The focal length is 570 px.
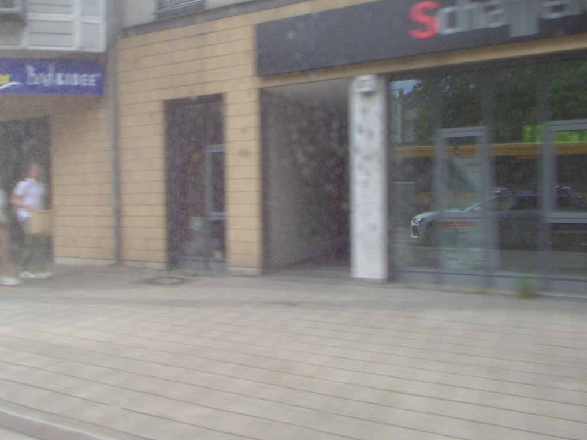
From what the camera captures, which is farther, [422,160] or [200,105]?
[422,160]

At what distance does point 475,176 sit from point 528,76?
3976 mm

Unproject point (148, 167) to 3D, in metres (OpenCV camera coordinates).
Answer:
(-2.66, -0.93, 10.09)

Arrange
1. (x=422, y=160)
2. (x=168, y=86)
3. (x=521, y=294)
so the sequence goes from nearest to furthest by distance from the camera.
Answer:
(x=521, y=294)
(x=168, y=86)
(x=422, y=160)

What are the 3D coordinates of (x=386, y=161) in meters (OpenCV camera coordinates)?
(1.33, -0.82, 8.67)

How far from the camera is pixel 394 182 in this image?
896cm

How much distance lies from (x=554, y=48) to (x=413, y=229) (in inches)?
158

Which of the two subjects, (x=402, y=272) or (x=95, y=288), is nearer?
(x=95, y=288)

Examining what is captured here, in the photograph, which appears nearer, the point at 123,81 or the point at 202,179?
the point at 123,81

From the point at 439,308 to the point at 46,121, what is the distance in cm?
881

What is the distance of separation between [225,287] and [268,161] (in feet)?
7.43

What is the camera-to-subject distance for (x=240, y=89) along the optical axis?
929 cm

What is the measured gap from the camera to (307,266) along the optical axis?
425 inches

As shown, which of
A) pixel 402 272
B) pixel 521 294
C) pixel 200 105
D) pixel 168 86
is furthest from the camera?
pixel 200 105

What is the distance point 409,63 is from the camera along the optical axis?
829cm

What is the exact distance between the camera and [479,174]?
9.67 metres

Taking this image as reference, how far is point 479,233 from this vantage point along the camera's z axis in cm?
969

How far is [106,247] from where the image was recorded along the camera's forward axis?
10.5 meters

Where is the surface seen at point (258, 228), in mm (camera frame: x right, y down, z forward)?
(-589, 141, 9303)

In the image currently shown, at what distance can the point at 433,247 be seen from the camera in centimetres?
1058

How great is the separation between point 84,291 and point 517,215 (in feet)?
38.0

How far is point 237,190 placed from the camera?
9.42 m

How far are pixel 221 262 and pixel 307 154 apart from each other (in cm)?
277
